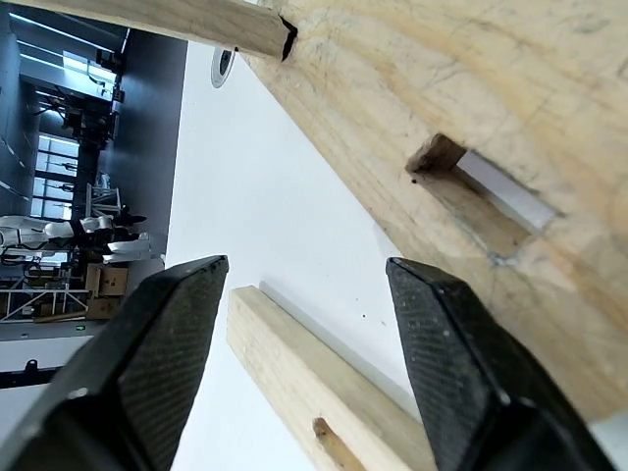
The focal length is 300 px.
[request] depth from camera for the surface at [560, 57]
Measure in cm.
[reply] Depth: 6.0 cm.
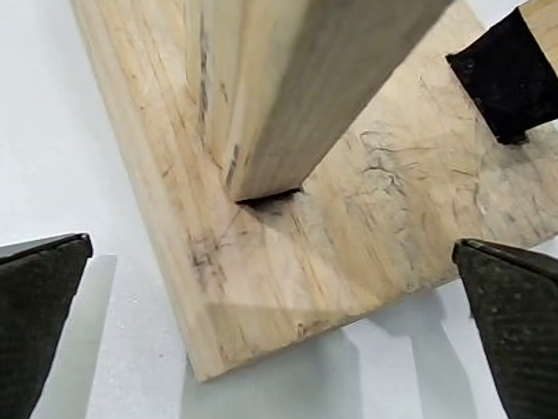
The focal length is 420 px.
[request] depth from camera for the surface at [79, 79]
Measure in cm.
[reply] Depth: 13.7 cm.
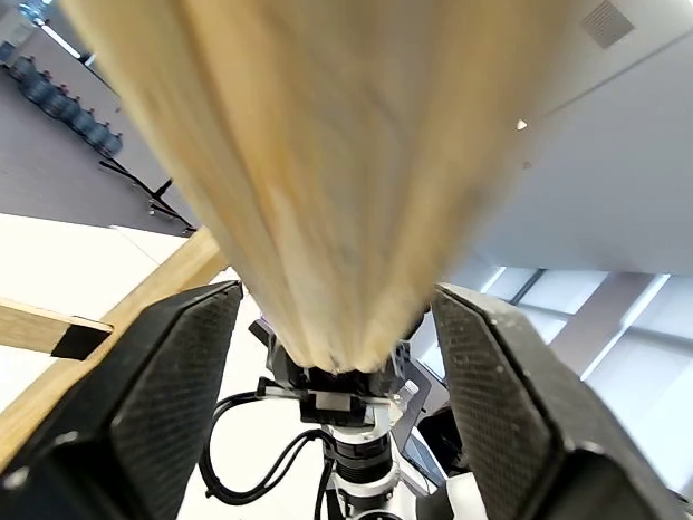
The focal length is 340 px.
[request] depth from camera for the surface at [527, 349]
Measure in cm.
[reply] Depth: 6.2 cm.
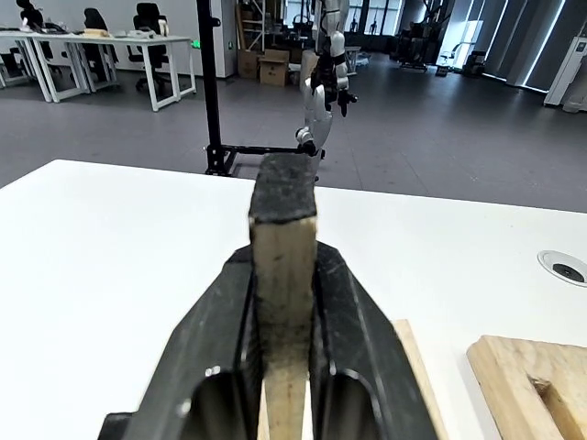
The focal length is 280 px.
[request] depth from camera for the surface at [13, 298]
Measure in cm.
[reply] Depth: 22.7 cm.
